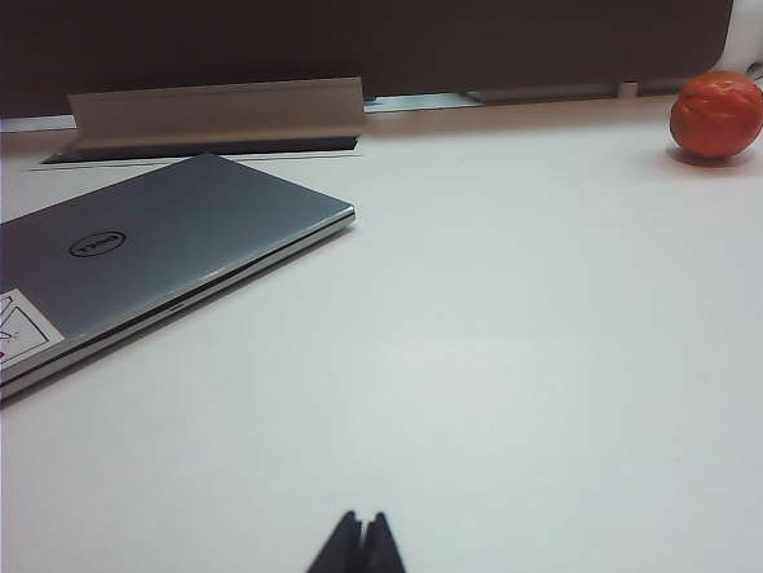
What's the along-axis gap between the gripper tips and the laptop?
About 30.7 centimeters
Which side would I find the laptop on relative to my fingers, left or right?
Left
